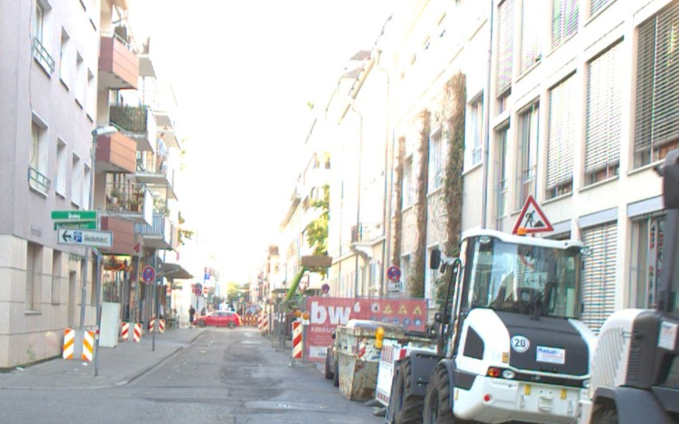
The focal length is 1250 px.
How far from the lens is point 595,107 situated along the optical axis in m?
25.4

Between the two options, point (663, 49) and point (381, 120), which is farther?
point (381, 120)

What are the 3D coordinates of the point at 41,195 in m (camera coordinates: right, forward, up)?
(-7.26, 30.15, 0.41)

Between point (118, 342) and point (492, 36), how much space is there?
16.5 m

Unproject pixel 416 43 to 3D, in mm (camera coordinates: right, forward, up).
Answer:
(3055, 52017, 6459)

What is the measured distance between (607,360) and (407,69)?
149 ft

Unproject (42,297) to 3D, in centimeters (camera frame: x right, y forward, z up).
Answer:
(-723, 2995, -197)

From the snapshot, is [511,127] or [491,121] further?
[491,121]

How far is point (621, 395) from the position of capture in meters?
8.67

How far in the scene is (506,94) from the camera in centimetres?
3398

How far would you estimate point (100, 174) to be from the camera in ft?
137

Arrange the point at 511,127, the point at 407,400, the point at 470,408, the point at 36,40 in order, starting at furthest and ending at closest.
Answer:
the point at 511,127
the point at 36,40
the point at 407,400
the point at 470,408

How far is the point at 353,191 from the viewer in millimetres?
75533

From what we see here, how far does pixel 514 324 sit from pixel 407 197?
3970 centimetres

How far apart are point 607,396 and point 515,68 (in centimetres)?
2404

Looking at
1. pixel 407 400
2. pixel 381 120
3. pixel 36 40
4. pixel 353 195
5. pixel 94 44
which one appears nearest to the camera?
pixel 407 400

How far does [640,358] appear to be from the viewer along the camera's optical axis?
8.35 m

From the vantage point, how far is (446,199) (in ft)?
130

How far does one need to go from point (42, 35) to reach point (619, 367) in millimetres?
24003

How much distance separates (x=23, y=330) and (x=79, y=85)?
37.1 feet

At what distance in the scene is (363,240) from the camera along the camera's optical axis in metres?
67.9

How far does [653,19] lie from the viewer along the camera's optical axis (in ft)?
72.3

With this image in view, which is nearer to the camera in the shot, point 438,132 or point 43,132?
point 43,132
